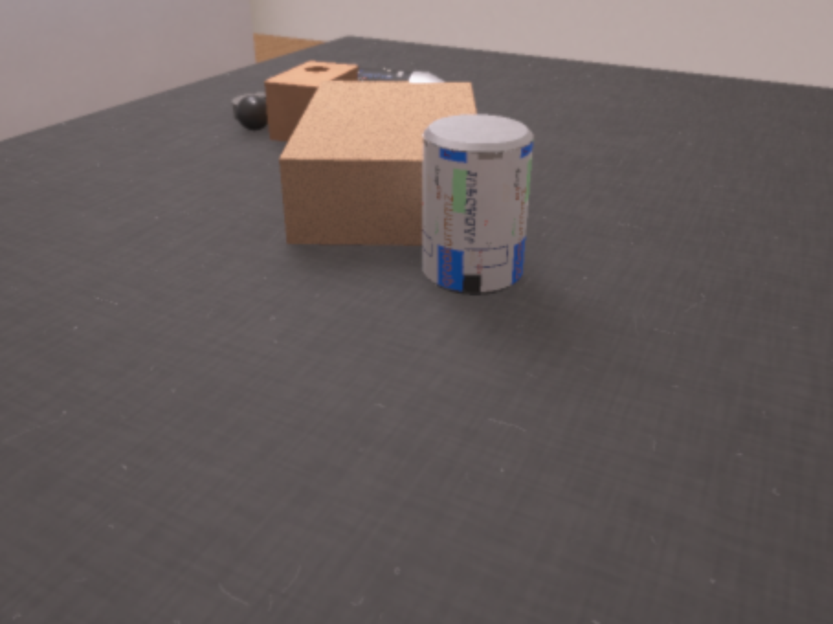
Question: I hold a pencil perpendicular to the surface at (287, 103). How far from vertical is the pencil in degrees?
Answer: About 90°

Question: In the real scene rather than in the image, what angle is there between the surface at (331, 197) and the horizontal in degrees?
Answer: About 90°

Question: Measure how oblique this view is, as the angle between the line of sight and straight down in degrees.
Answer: About 59°

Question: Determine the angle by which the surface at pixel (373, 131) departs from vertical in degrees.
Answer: About 90°

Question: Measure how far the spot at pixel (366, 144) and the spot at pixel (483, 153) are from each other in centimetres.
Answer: About 15.0 centimetres

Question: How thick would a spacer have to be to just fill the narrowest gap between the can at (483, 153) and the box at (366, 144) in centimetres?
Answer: About 0.8 centimetres

